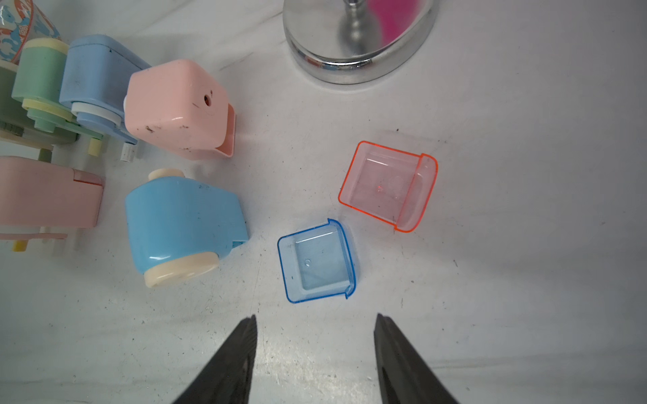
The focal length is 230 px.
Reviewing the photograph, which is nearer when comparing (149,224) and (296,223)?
(149,224)

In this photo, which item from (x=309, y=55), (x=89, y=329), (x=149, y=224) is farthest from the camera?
(x=89, y=329)

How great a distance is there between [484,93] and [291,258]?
0.216m

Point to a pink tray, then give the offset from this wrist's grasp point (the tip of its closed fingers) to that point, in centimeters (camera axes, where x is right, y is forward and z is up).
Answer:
[388,186], offset (6.5, 10.5, 6.4)

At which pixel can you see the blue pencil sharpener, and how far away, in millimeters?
(182,221), 158 millimeters

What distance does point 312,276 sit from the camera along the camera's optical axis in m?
0.205

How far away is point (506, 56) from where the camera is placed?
19.4 centimetres

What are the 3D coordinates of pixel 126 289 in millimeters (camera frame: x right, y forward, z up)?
(-208, 252, -91)

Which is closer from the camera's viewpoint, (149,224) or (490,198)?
(149,224)

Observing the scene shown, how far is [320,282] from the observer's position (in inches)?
7.96

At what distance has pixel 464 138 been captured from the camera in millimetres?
192

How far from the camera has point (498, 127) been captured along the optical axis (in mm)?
187

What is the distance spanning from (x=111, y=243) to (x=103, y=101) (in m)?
0.152

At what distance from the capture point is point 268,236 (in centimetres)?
22.1

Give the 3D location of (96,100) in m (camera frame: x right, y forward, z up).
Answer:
(-0.195, 0.203, 0.085)

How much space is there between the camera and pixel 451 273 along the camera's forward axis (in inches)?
7.04

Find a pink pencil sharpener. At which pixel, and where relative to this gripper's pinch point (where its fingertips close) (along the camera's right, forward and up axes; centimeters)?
(177, 105), offset (-10.4, 7.6, 11.9)

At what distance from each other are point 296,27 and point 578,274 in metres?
0.299

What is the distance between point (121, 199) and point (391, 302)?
31.9 cm

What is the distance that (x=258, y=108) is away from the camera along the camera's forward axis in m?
0.246

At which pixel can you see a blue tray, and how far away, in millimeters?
(317,260), 206 millimeters
